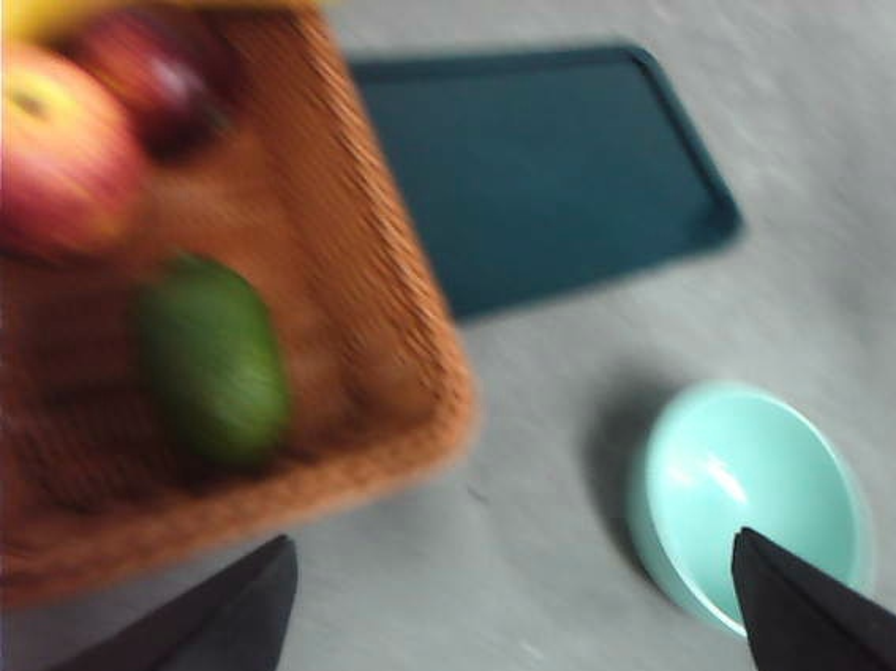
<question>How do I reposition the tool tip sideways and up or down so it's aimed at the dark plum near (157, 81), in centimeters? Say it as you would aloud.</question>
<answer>Left by fifteen centimetres / up by eight centimetres</answer>
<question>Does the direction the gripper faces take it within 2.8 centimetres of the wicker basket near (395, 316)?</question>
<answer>No</answer>
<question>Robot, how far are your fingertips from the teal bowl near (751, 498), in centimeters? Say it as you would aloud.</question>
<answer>Thirty-one centimetres</answer>
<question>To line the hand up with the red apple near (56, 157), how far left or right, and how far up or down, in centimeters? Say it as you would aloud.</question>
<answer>Left by seventeen centimetres / up by six centimetres</answer>
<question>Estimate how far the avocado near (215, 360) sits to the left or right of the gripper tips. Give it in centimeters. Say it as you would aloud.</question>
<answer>Left by eleven centimetres</answer>
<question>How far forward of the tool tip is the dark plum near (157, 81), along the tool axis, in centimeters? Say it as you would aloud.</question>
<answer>Twenty-two centimetres</answer>
